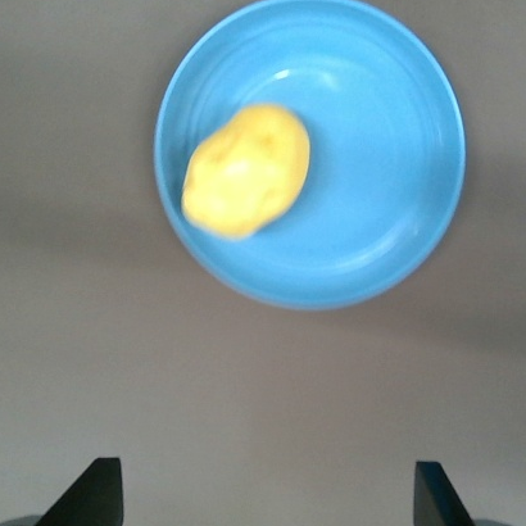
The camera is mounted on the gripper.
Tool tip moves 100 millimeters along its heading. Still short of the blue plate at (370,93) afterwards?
yes

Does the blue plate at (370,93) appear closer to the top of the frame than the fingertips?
yes

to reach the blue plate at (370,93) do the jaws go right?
yes

